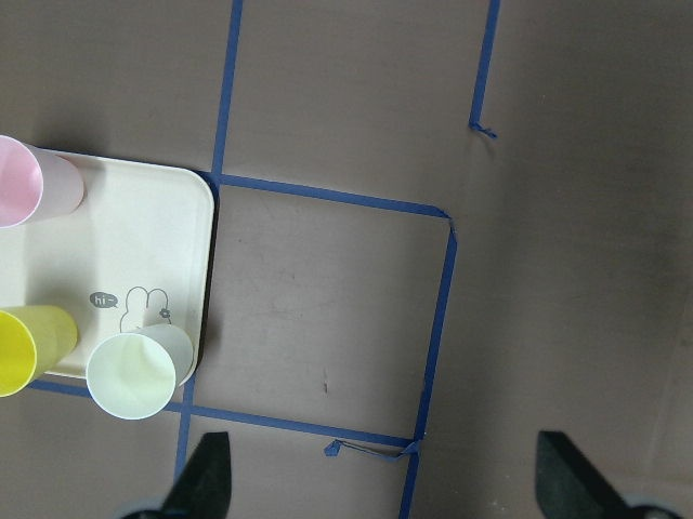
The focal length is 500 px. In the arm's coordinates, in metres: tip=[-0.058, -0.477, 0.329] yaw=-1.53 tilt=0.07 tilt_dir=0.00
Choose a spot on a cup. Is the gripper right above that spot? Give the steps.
Cup: at (37, 334)
Going straight down, the gripper lands at: (363, 302)
Gap right in the picture ~ -0.285 m
Gap up in the picture ~ -0.013 m
Picture right, in the arm's axes = (cos(yaw), sin(yaw)) = (cos(-1.53), sin(-1.53)) = (0.041, -0.999)
Picture up, in the arm's axes = (-sin(yaw), cos(yaw)) = (0.999, 0.041)
Move = gap right * picture right + gap up * picture up = -0.285 * (0.041, -0.999) + (-0.013) * (0.999, 0.041) = (-0.025, 0.284) m
Goal = tip + move = (-0.058, -0.477) + (-0.025, 0.284) = (-0.083, -0.193) m
Distance to move = sqrt((-0.025)**2 + 0.284**2) = 0.285 m
Lined up (within 0.02 m)? 0.285 >= 0.02, so no
